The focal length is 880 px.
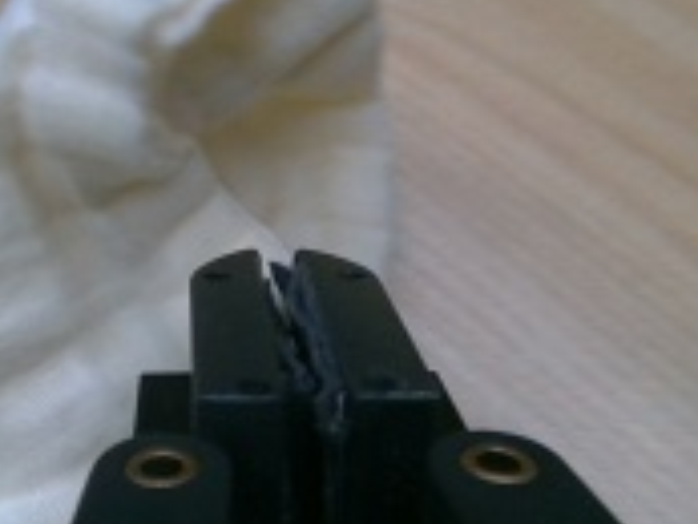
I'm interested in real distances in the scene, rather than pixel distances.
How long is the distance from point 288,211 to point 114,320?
1.32 inches

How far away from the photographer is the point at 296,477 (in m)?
0.082

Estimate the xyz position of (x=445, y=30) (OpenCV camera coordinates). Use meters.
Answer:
(0.018, -0.046, 0.179)

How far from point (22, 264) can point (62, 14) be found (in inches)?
1.26

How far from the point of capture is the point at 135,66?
10.7 centimetres

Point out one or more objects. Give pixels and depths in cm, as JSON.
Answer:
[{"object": "cloth", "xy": [159, 122], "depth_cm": 11.2}]

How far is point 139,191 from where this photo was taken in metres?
0.114

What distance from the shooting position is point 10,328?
0.101 m

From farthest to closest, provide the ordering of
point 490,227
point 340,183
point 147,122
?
point 490,227 > point 340,183 > point 147,122

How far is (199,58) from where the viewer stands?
0.113 metres

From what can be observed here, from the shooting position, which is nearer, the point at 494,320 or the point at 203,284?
the point at 203,284

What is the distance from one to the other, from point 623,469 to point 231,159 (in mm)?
73

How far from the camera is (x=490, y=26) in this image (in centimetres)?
18.0

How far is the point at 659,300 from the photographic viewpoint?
0.152 metres

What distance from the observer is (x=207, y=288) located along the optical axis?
0.313 ft

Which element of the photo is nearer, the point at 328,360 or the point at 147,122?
the point at 328,360

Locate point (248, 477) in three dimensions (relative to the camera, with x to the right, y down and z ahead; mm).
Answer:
(-9, 19, 76)

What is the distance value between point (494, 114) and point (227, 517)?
0.120 m
